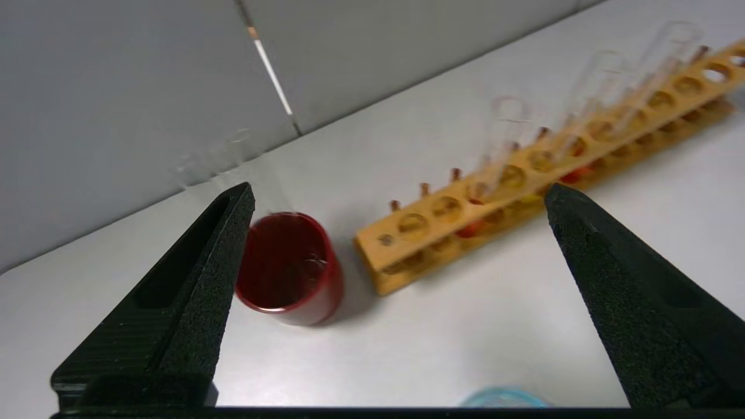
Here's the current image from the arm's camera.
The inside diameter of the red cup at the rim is 7.4 cm.
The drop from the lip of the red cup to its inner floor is 8.4 cm.
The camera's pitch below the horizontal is 62°.
